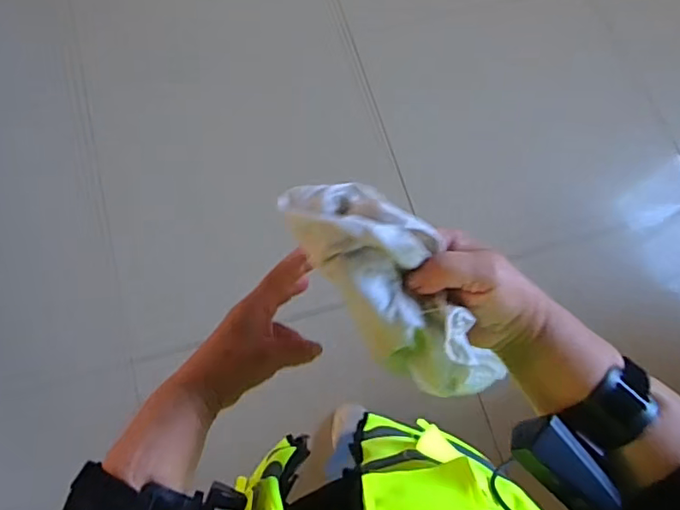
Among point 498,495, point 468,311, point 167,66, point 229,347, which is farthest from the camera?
point 167,66

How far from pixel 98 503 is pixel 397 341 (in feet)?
0.72

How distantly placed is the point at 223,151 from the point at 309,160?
0.27m

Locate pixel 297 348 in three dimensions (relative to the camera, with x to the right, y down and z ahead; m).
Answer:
(-0.033, 0.074, 0.426)

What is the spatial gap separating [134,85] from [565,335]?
1.55 meters

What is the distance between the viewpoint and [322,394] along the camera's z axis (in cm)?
130.6

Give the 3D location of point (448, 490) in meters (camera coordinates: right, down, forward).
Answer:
(0.067, 0.145, 0.335)

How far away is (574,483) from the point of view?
33.5cm

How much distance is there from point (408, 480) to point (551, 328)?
13.4cm

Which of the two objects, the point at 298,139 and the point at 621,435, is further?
the point at 298,139

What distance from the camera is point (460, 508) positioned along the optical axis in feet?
1.04

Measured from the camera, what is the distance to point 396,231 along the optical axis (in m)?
0.32

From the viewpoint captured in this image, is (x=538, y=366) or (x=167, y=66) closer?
(x=538, y=366)

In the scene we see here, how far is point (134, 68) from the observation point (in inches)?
61.76

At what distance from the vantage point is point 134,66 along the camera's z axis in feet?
5.14

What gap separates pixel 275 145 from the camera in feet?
5.59

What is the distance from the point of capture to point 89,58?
157.5cm

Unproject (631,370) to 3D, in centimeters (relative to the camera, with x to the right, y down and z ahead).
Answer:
(18.9, 7.5, 35.1)

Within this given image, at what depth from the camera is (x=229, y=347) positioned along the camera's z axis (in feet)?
1.31

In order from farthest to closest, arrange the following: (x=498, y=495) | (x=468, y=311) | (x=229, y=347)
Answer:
(x=498, y=495), (x=229, y=347), (x=468, y=311)

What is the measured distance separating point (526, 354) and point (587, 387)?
41mm

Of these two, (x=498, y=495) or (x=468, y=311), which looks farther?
(x=498, y=495)

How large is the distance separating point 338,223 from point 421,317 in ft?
0.26
